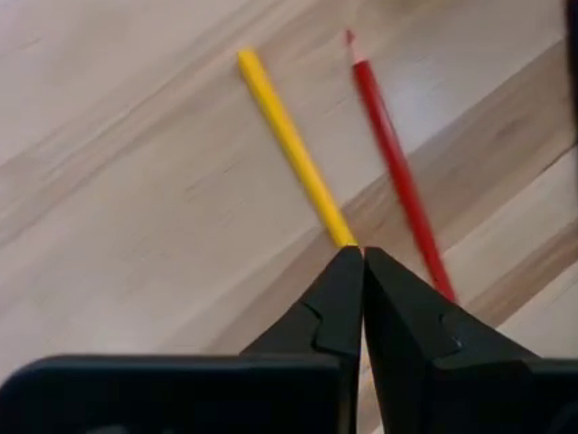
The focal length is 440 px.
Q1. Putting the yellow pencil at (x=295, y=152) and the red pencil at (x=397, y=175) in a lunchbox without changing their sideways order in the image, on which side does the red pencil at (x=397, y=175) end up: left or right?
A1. right

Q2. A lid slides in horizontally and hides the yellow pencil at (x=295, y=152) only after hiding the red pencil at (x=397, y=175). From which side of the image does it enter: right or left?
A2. right

